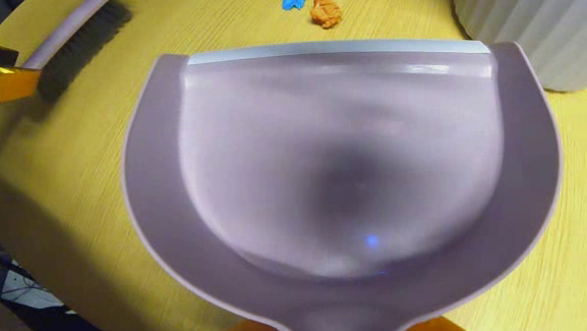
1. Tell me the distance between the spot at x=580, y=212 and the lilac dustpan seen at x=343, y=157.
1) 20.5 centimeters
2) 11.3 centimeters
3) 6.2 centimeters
1) 20.5 centimeters
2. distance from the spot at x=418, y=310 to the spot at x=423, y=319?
0.5 centimeters
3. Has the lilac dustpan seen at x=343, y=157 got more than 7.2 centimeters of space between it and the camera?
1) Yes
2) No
1) Yes
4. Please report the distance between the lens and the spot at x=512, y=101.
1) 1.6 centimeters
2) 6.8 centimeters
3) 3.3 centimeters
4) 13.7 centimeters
4) 13.7 centimeters
